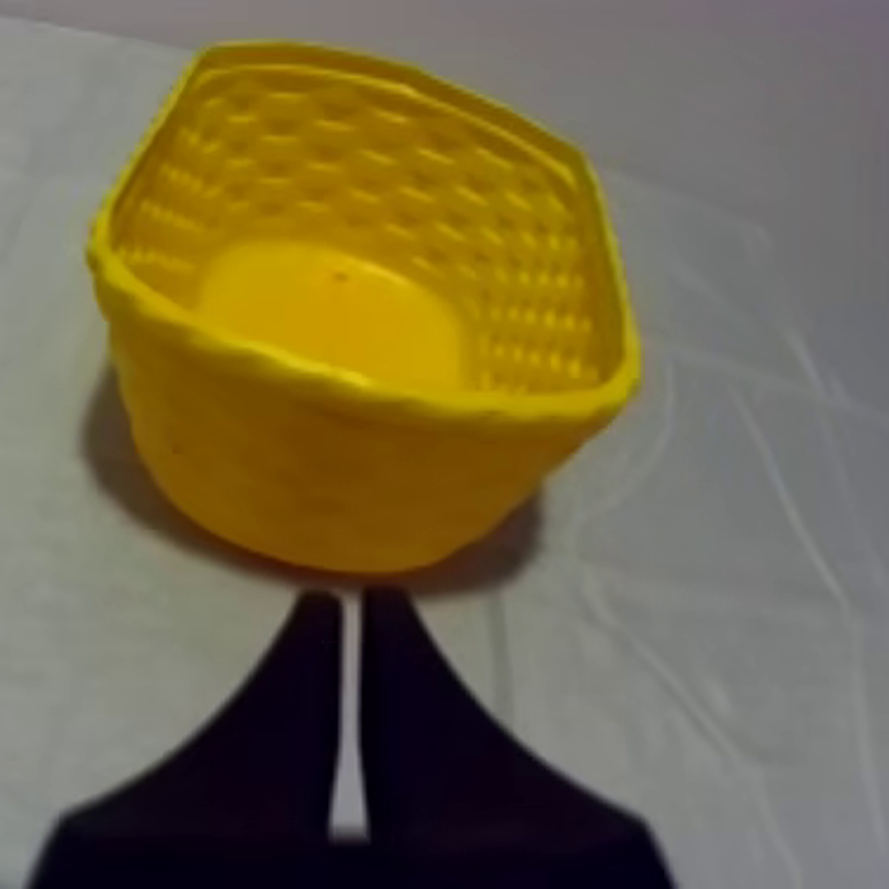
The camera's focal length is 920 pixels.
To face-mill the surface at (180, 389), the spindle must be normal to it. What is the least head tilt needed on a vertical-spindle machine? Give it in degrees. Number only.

81

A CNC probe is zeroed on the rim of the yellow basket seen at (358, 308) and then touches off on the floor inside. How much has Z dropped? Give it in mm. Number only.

103

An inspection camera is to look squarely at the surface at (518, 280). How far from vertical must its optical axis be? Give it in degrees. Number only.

73

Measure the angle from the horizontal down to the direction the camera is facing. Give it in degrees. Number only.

42

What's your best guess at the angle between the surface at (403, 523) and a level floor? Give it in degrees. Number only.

83

